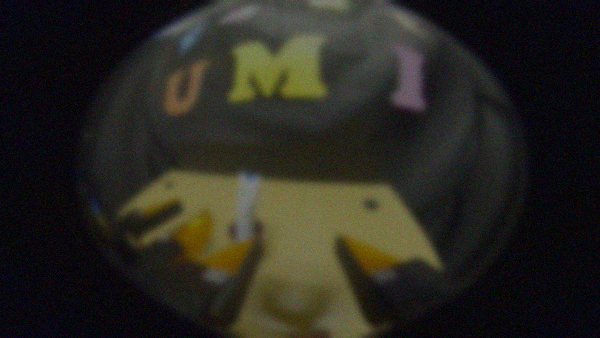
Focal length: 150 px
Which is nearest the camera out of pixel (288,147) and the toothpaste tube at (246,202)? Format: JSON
{"answer": "toothpaste tube at (246,202)"}

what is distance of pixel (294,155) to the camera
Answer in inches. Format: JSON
{"answer_in": 19.9}

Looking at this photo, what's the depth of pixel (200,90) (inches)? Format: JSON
{"answer_in": 15.4}

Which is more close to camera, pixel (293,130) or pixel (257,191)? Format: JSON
{"answer": "pixel (257,191)"}

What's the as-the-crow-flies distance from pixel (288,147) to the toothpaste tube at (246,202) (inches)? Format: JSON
{"answer_in": 11.8}

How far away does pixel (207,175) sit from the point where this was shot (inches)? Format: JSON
{"answer_in": 23.7}

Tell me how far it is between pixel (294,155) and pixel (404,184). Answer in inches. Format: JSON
{"answer_in": 18.2}

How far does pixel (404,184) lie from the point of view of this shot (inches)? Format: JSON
{"answer_in": 20.8}

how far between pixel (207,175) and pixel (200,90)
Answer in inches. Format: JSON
{"answer_in": 16.5}

